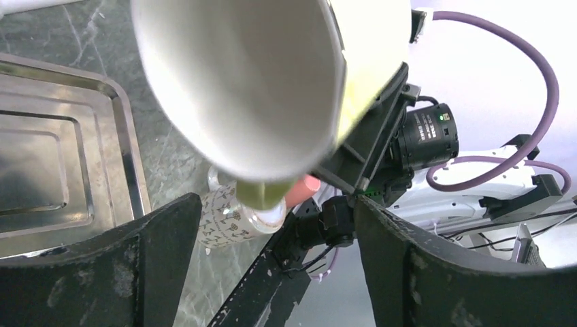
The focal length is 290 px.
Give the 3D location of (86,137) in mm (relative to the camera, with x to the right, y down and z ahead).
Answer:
(-246, -34, 357)

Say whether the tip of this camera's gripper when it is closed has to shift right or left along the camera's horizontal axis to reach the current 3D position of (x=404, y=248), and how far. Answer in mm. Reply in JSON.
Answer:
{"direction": "right", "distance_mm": 40}

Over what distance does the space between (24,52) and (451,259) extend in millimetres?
463

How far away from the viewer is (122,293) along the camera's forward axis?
81mm

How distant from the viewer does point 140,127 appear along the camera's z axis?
1.381 feet

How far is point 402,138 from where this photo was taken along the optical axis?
27.6cm

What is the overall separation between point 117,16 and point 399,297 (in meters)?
0.546

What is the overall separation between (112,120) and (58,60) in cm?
9.3

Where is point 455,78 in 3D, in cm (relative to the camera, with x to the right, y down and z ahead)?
(35.9, -18.6, 62.3)

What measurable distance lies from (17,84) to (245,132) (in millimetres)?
364

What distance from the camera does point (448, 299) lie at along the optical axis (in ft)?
0.204

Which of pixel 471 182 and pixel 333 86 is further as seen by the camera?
pixel 471 182

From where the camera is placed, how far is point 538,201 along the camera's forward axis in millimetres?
375

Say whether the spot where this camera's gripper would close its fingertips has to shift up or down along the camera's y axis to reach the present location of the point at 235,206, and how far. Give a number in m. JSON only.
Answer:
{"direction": "down", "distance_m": 0.035}

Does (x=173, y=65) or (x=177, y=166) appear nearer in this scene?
(x=173, y=65)

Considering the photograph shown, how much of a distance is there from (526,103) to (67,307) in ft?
2.563

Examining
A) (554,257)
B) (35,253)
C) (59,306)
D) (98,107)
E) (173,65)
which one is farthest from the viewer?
(554,257)

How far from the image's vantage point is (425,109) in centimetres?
28.0

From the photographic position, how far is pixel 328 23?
67 millimetres

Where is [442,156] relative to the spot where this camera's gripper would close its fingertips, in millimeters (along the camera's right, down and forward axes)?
(152, -26, 125)

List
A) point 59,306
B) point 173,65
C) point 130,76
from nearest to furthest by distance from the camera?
1. point 59,306
2. point 173,65
3. point 130,76

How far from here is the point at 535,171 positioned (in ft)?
1.261

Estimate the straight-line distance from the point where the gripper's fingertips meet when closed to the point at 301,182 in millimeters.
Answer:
371

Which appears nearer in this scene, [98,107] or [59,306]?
[59,306]

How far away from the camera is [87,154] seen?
0.351m

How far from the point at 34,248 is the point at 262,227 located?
23.5 centimetres

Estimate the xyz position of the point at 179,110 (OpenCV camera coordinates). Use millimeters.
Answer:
(-42, -21, 112)
